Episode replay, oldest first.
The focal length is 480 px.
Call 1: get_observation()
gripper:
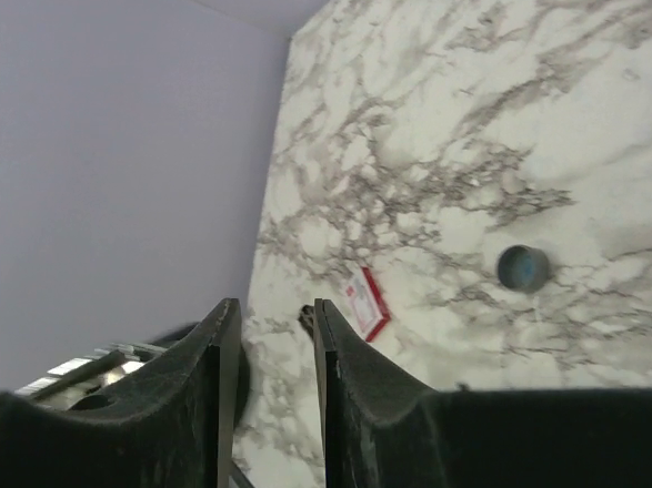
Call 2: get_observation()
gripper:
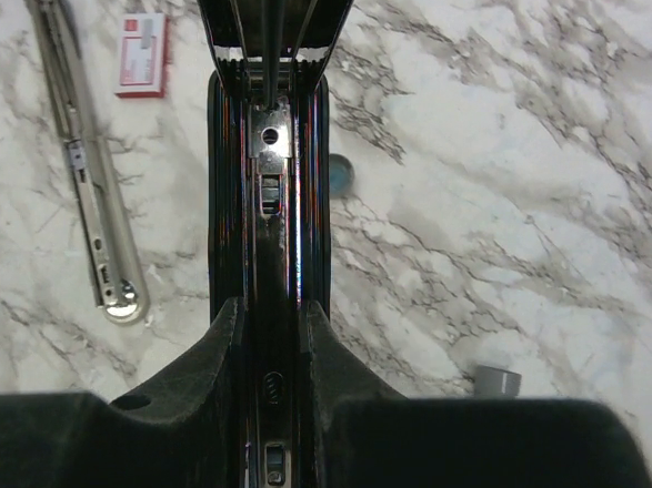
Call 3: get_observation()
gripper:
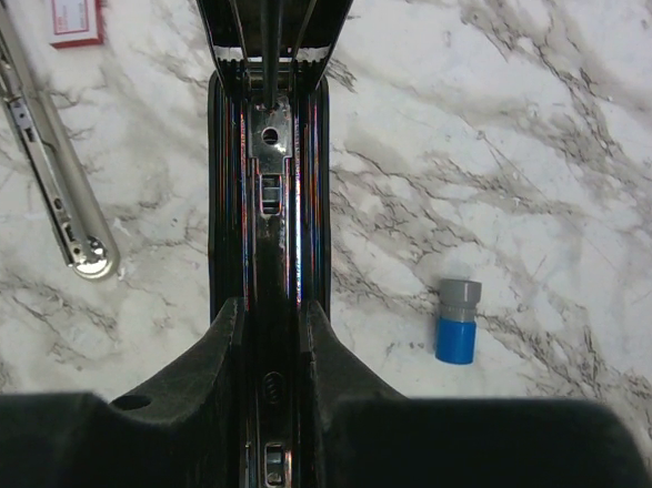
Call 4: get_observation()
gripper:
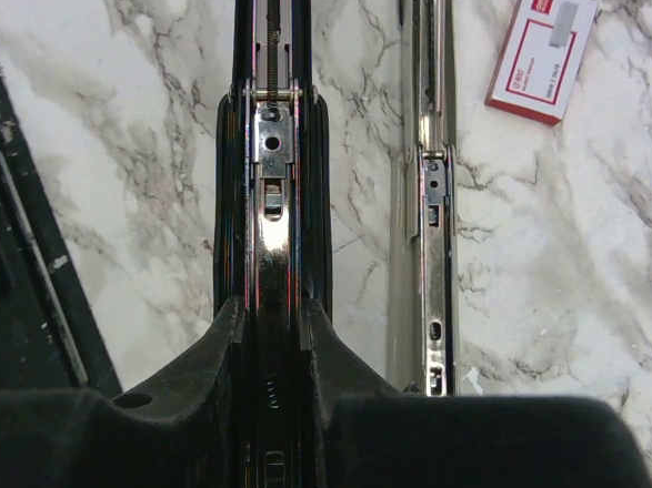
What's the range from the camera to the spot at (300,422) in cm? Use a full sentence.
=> The spot at (300,422) appears at a camera distance of 12.2 cm.
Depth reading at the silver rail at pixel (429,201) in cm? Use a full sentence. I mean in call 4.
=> The depth of the silver rail at pixel (429,201) is 23.9 cm.
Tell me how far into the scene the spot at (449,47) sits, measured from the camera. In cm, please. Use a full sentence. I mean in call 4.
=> The estimated depth of the spot at (449,47) from the camera is 25.9 cm.
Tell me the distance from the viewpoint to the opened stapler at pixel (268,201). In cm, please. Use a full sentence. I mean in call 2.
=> Measured from the camera, the opened stapler at pixel (268,201) is 12.9 cm away.
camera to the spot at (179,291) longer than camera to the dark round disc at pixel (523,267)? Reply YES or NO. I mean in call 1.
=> YES
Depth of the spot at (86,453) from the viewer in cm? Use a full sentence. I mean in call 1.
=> The picture puts the spot at (86,453) at a depth of 4.5 cm.
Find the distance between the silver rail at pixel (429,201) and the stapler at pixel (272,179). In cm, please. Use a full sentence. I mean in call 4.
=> The straight-line distance between the silver rail at pixel (429,201) and the stapler at pixel (272,179) is 12.5 cm.
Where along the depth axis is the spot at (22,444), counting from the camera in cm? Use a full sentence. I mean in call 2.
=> The estimated depth of the spot at (22,444) from the camera is 3.0 cm.
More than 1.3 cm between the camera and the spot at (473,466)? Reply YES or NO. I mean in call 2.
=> YES
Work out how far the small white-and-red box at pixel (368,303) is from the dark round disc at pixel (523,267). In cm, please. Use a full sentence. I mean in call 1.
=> Taking depth into account, the small white-and-red box at pixel (368,303) and the dark round disc at pixel (523,267) are 18.0 cm apart.
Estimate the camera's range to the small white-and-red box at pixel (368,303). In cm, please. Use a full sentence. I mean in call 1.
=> The scene depth at the small white-and-red box at pixel (368,303) is 48.7 cm.
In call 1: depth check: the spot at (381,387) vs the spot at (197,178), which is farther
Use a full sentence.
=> Checking the spot at (381,387) against the spot at (197,178), the farther from the camera turns out to be the spot at (197,178).
